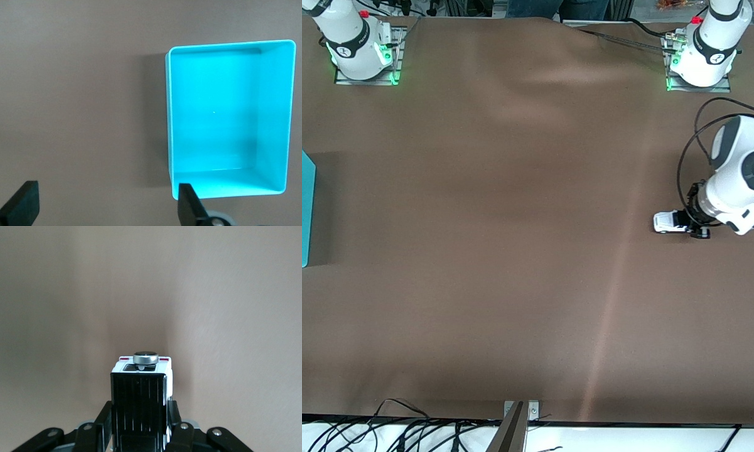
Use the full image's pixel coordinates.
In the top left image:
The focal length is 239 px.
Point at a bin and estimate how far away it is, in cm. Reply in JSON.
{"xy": [228, 118], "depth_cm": 57.5}
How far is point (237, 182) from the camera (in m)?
0.55
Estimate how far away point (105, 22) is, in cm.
53.4
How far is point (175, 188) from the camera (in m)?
0.55
